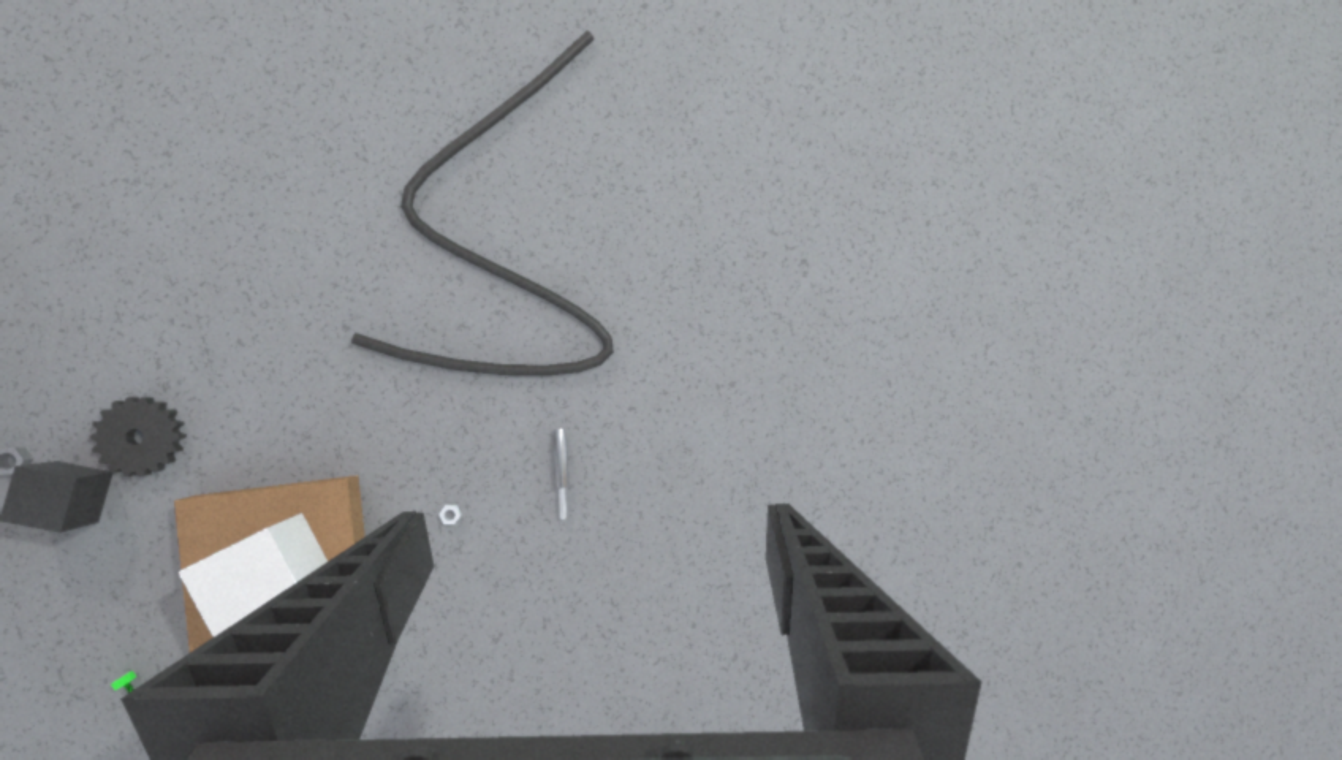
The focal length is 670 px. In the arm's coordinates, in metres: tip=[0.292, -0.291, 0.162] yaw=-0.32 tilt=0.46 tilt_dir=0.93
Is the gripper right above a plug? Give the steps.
Plug: at (561, 469)
Spot straight below the gripper: (580, 452)
Error right in the image ≈ -0.011 m
Error up in the image ≈ -0.008 m
Image right, in the arm's axes = (cos(yaw), sin(yaw)) = (cos(-0.32), sin(-0.32)) = (0.949, -0.315)
Image up, in the arm's axes = (-sin(yaw), cos(yaw)) = (0.315, 0.949)
Move = error right · image right + error up · image up = -0.011 · (0.949, -0.315) + (-0.008) · (0.315, 0.949) = (-0.013, -0.004) m
Target = tip + move = (0.292, -0.291) + (-0.013, -0.004) = (0.279, -0.295) m
Length of the move = √((-0.013)² + (-0.004)²) = 0.014 m
Lined up (within 0.02 m)? 0.014 < 0.02, so yes
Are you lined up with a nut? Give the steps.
Nut: at (443, 516)
Spot straight below the gripper: (580, 452)
Error right in the image ≈ -0.075 m
Error up in the image ≈ -0.032 m
Image right, in the arm's axes = (cos(yaw), sin(yaw)) = (cos(-0.32), sin(-0.32)) = (0.949, -0.315)
Image up, in the arm's axes = (-sin(yaw), cos(yaw)) = (0.315, 0.949)
Move = error right · image right + error up · image up = -0.075 · (0.949, -0.315) + (-0.032) · (0.315, 0.949) = (-0.081, -0.007) m
Target = tip + move = (0.292, -0.291) + (-0.081, -0.007) = (0.211, -0.298) m
Length of the move = √((-0.081)² + (-0.007)²) = 0.081 m
Lined up (within 0.02 m)? 0.081 ≥ 0.02, so no
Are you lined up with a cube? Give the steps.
Cube: at (56, 496)
Spot straight below the gripper: (580, 452)
Error right in the image ≈ -0.247 m
Error up in the image ≈ -0.010 m
Image right, in the arm's axes = (cos(yaw), sin(yaw)) = (cos(-0.32), sin(-0.32)) = (0.949, -0.315)
Image up, in the arm's axes = (-sin(yaw), cos(yaw)) = (0.315, 0.949)
Move = error right · image right + error up · image up = -0.247 · (0.949, -0.315) + (-0.010) · (0.315, 0.949) = (-0.238, 0.068) m
Target = tip + move = (0.292, -0.291) + (-0.238, 0.068) = (0.054, -0.223) m
Length of the move = √((-0.238)² + 0.068²) = 0.248 m
Lined up (within 0.02 m)? 0.248 ≥ 0.02, so no
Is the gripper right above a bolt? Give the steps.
Bolt: at (125, 683)
Spot straight below the gripper: (580, 452)
Error right in the image ≈ -0.228 m
Error up in the image ≈ -0.107 m
Image right, in the arm's axes = (cos(yaw), sin(yaw)) = (cos(-0.32), sin(-0.32)) = (0.949, -0.315)
Image up, in the arm's axes = (-sin(yaw), cos(yaw)) = (0.315, 0.949)
Move = error right · image right + error up · image up = -0.228 · (0.949, -0.315) + (-0.107) · (0.315, 0.949) = (-0.250, -0.030) m
Target = tip + move = (0.292, -0.291) + (-0.250, -0.030) = (0.042, -0.321) m
Length of the move = √((-0.250)² + (-0.030)²) = 0.252 m
Lined up (within 0.02 m)? 0.252 ≥ 0.02, so no
